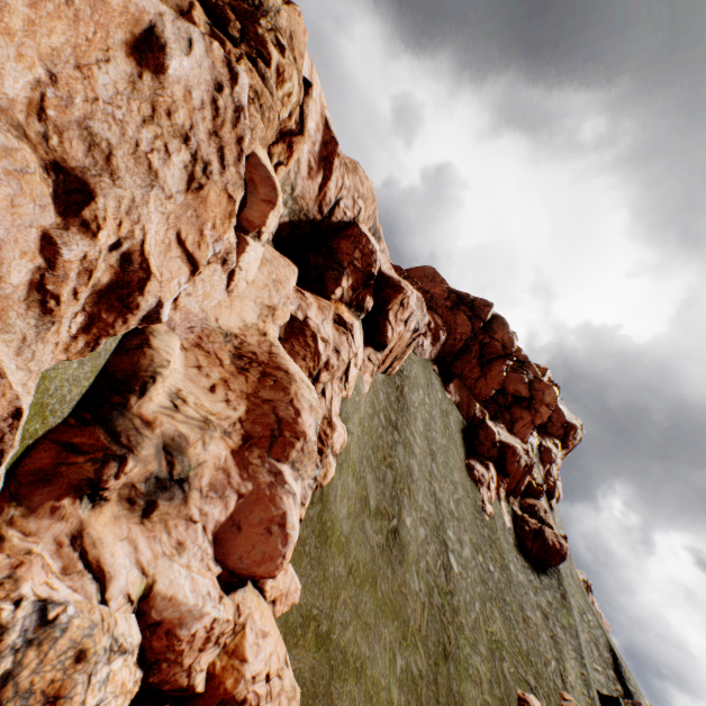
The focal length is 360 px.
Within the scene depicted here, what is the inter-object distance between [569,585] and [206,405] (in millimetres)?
69063

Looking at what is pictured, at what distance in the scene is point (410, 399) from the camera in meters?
30.9

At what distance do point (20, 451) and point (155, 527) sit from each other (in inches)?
118

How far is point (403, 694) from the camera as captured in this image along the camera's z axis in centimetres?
1770

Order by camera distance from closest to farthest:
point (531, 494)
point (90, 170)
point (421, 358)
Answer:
point (90, 170), point (421, 358), point (531, 494)

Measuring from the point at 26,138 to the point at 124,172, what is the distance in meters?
1.18

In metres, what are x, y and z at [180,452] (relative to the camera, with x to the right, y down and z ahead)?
(-4.03, 2.33, 8.42)

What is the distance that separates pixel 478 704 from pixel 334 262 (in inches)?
1103

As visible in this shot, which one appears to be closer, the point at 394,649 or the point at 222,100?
the point at 222,100

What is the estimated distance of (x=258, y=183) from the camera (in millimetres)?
11608

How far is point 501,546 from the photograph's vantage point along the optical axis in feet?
120

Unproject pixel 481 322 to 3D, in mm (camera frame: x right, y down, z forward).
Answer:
(16949, -4067, 47208)

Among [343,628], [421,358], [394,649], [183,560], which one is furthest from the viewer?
[421,358]

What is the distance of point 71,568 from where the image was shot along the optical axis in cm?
624

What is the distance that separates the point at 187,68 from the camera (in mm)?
5934

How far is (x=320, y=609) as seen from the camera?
47.5 ft

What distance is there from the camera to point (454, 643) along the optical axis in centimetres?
2274

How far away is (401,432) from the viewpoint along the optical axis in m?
26.9

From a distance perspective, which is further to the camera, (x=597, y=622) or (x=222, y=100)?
(x=597, y=622)

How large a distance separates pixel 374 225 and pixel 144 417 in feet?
74.2

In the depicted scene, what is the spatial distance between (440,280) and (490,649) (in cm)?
5241

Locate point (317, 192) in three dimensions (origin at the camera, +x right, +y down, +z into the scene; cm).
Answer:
(-193, -882, 1986)
